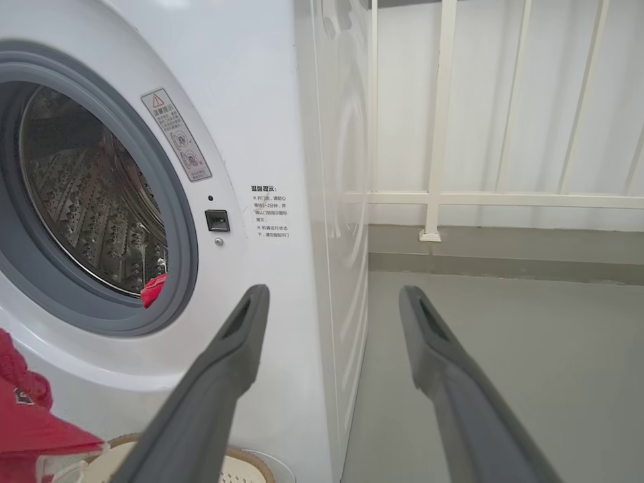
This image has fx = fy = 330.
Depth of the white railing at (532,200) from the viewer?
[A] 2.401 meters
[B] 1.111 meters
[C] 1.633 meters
[B]
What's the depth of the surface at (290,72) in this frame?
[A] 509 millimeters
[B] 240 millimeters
[B]
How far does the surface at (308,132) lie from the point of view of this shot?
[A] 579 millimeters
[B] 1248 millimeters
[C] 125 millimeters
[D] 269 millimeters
[D]
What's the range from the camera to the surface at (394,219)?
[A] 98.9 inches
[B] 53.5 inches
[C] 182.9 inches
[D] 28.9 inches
[B]
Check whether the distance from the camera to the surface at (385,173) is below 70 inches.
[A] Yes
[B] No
[A]
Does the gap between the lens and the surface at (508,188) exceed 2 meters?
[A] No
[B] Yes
[A]
